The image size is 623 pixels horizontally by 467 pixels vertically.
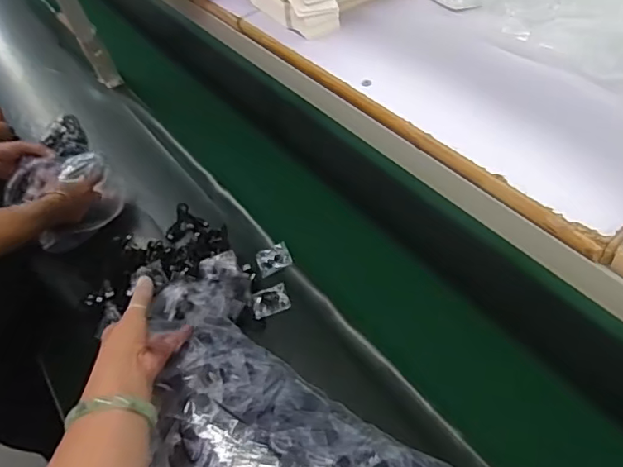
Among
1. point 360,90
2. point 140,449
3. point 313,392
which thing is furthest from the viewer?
point 313,392

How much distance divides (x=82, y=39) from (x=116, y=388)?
1076mm

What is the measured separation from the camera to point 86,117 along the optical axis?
1.277m

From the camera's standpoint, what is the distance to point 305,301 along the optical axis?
2.553 feet

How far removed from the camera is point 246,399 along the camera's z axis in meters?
0.563

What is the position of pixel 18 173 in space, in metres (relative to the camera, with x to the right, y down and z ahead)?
(-0.514, -0.110, 0.983)

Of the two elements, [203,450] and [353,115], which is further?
[203,450]

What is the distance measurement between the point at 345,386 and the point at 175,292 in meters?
0.249

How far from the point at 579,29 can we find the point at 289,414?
1.492ft

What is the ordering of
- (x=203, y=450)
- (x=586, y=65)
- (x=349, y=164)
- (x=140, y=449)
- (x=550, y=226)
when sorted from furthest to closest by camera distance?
(x=349, y=164) → (x=203, y=450) → (x=140, y=449) → (x=586, y=65) → (x=550, y=226)

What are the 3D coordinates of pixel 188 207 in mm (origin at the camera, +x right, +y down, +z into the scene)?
(-218, -49, 958)

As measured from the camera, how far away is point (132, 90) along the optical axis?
1.315 meters

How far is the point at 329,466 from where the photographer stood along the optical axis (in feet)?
1.639

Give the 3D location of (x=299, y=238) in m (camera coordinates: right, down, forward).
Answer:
(-0.015, 0.007, 0.870)

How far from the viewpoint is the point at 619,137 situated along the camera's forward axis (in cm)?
30.8

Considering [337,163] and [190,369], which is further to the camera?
[337,163]

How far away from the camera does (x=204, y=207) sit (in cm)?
96.4

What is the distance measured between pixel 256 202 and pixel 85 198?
294mm

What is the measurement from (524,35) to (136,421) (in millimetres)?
443

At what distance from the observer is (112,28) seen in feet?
4.207

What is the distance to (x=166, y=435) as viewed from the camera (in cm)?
54.9

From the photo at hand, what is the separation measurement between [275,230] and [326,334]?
0.238 meters

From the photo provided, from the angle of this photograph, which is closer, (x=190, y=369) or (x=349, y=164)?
(x=190, y=369)
